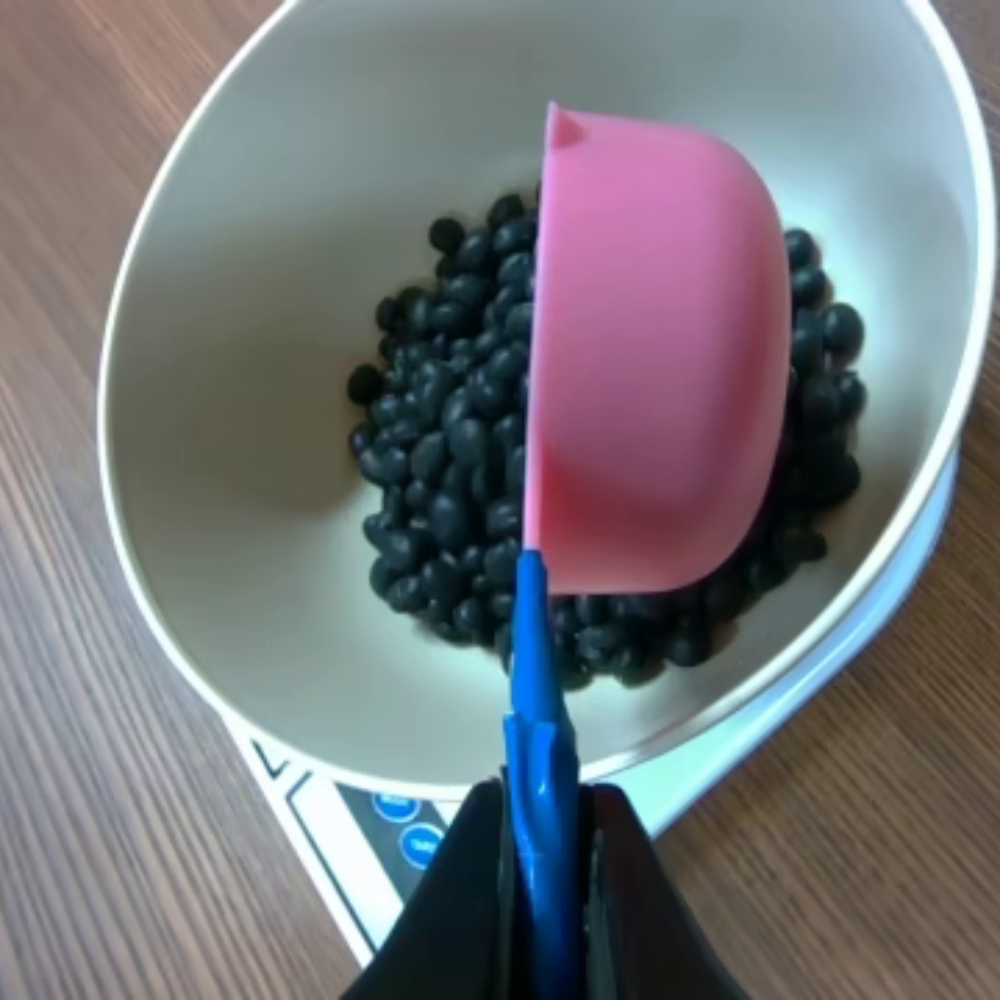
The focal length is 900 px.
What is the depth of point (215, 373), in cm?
20.2
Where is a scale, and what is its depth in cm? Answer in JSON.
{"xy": [368, 834], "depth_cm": 23.5}
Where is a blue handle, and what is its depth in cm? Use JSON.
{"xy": [540, 731], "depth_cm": 8.6}
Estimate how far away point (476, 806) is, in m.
0.085
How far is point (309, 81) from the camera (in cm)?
19.6
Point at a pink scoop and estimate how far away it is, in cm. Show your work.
Location: (662, 268)
Opposite edges: (647, 589), (673, 126)
Size in the image = √((673 - 647)² + (589 - 126)²) = 464 px
True size ≈ 6.9 cm
Distance from the camera = focal length · true size / size in the image = 900 · 6.9 / 464 = 13.4 cm
